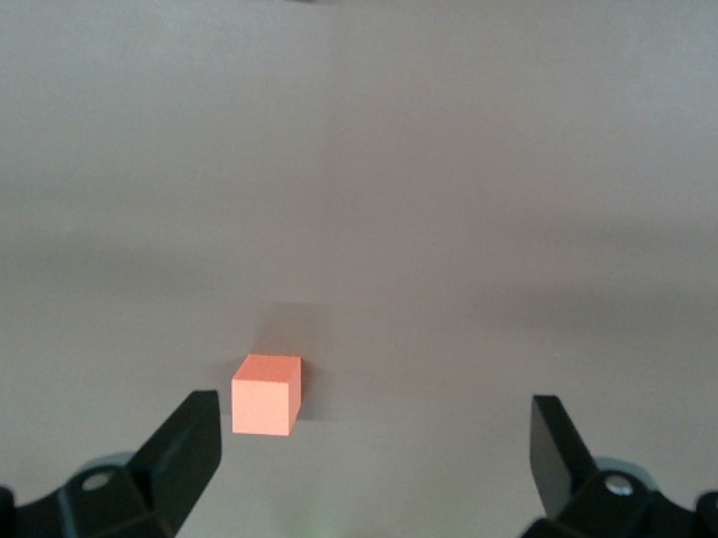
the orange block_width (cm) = 7.2
